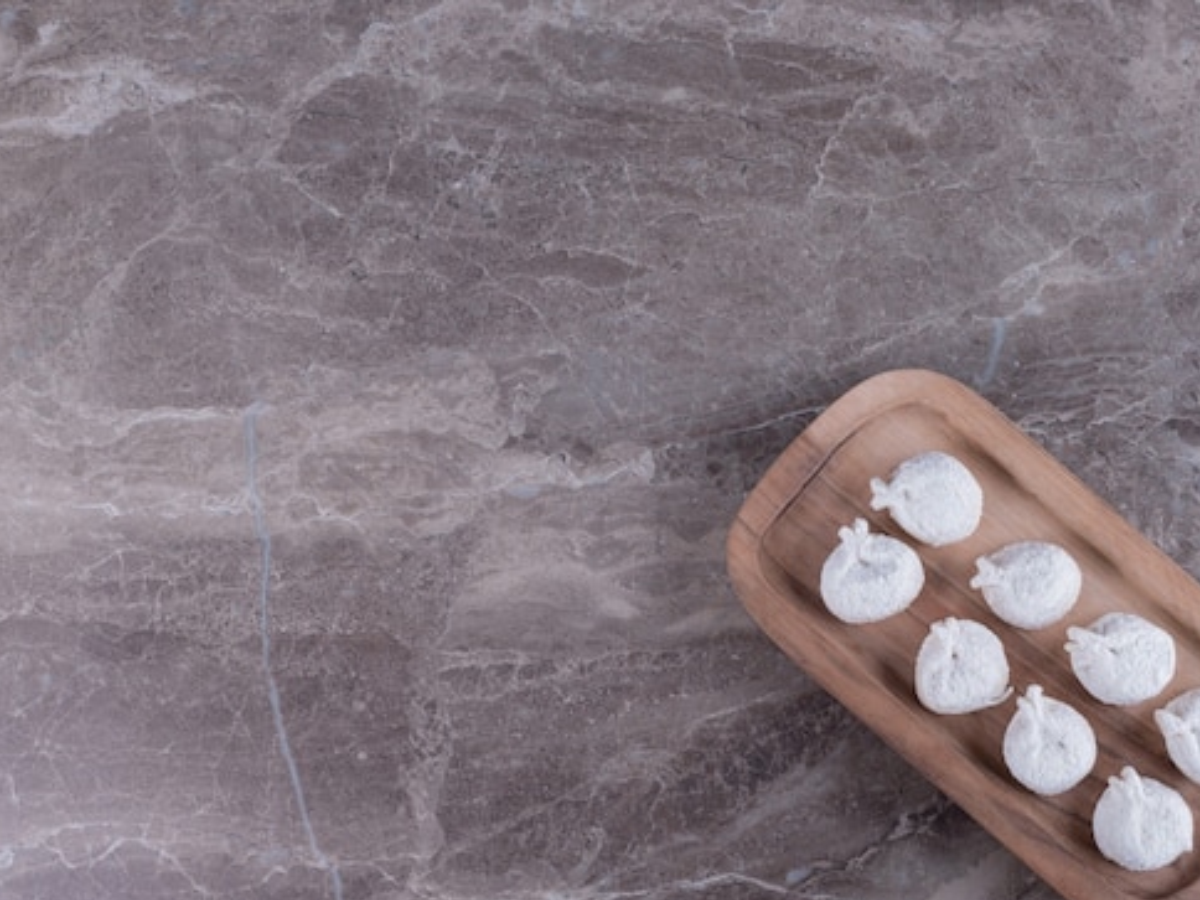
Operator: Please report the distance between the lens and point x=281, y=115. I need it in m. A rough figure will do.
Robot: 0.78 m
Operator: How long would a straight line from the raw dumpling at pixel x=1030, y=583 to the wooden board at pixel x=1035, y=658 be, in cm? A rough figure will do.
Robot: 4 cm
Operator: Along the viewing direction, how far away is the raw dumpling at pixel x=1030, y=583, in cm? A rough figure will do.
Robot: 70 cm
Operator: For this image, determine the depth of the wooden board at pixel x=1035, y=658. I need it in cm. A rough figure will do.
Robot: 72 cm
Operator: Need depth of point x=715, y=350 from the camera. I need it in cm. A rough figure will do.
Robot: 77 cm
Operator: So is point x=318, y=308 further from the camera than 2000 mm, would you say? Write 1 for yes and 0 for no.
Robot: 0
